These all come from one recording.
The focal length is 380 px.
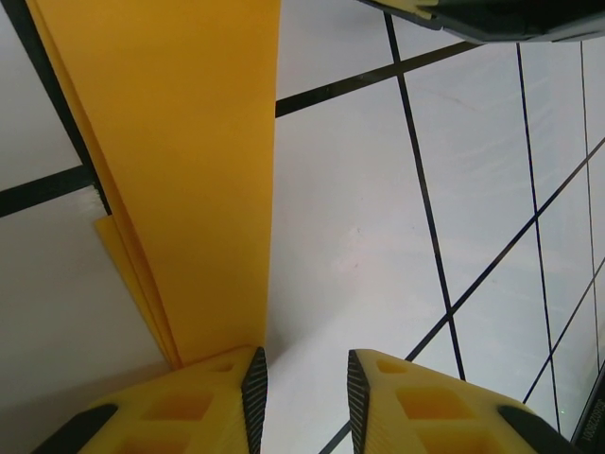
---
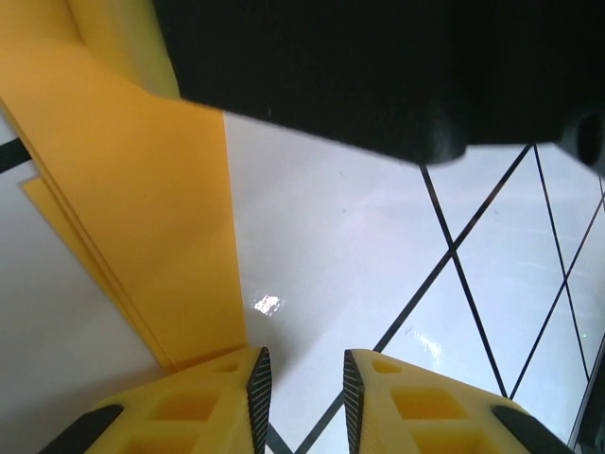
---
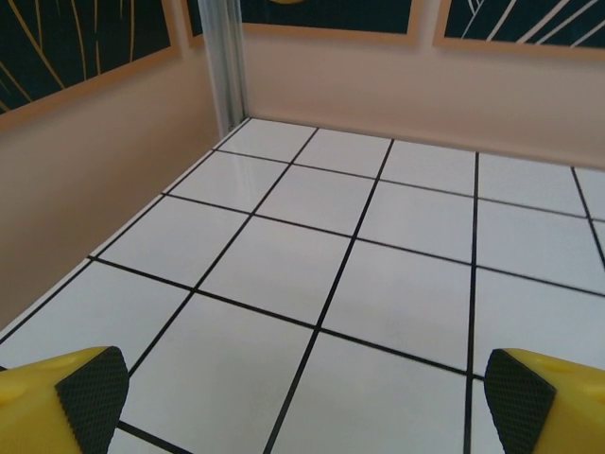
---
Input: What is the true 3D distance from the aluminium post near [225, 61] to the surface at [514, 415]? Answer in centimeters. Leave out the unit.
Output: 52.2
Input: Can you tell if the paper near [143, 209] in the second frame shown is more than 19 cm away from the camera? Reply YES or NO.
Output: NO
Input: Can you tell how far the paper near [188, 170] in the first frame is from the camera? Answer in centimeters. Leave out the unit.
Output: 8.1
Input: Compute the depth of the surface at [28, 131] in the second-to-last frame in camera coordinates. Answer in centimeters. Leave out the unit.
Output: 6.5
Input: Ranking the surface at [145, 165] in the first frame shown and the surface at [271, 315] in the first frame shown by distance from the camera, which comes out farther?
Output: surface at [271, 315] in the first frame shown
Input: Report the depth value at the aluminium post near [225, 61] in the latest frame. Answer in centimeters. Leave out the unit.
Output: 50.4
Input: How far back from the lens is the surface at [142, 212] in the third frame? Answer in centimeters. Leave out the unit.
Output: 36.4
